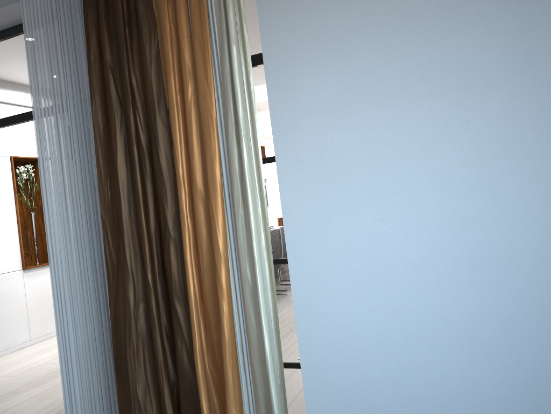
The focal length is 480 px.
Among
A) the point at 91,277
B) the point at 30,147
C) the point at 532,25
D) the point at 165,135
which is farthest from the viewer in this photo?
the point at 30,147

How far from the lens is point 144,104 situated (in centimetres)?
233

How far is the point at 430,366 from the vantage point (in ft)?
6.35

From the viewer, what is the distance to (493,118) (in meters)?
1.82

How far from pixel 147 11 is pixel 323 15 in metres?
0.86

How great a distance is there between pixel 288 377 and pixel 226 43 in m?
1.64

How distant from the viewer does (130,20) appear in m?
2.32

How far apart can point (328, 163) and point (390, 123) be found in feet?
1.01

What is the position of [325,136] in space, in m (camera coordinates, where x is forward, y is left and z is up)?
(2.07, -0.22, 0.25)

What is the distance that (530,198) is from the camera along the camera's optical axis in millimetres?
1785

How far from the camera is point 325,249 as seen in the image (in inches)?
82.1

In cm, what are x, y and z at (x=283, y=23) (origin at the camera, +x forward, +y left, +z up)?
(213, -3, 76)

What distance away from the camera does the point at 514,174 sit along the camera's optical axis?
5.92 ft

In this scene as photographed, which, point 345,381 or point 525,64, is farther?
point 345,381

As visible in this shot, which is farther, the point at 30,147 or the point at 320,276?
the point at 30,147

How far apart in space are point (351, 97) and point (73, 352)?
6.45ft

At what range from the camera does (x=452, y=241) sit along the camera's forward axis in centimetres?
189

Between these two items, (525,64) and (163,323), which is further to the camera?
(163,323)

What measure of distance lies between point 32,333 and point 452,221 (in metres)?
5.83

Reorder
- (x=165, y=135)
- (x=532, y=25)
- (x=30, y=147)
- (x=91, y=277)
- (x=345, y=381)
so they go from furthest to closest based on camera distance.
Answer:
(x=30, y=147) > (x=91, y=277) > (x=165, y=135) > (x=345, y=381) > (x=532, y=25)

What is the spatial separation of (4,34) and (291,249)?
2.38 metres

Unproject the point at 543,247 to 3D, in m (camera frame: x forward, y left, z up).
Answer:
(1.77, -1.00, -0.20)

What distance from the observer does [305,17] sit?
82.2 inches
